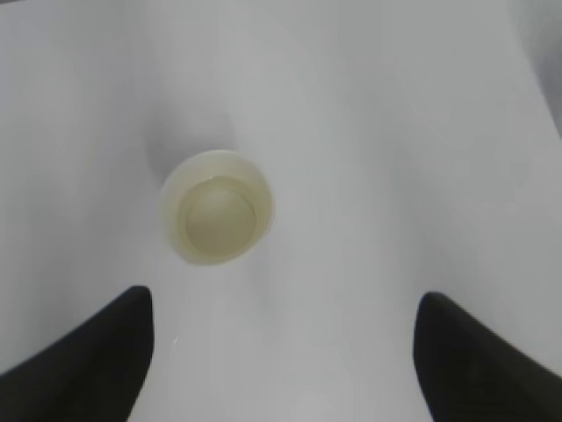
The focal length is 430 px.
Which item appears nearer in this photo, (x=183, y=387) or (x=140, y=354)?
(x=140, y=354)

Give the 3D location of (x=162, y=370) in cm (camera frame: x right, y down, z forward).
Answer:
(-8.8, 13.0, 32.5)

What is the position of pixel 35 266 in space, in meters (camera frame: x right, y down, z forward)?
(-0.187, 0.053, 0.333)

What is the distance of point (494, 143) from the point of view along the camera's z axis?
15.29 inches

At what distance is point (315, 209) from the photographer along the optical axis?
362 millimetres

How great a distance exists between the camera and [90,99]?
1.202ft

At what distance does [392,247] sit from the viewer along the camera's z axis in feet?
1.18

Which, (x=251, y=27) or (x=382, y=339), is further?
(x=251, y=27)

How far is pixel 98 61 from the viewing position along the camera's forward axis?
14.76 inches

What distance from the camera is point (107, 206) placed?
1.141 ft

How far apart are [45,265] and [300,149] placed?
22.2 cm

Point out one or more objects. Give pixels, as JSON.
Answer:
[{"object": "cup", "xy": [217, 218]}]

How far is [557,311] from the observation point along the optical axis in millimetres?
359

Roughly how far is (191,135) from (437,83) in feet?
0.74

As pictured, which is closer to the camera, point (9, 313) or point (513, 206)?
point (9, 313)

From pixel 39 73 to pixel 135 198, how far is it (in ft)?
0.45

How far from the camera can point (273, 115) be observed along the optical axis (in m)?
0.38

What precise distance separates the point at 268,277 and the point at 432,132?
0.19 m
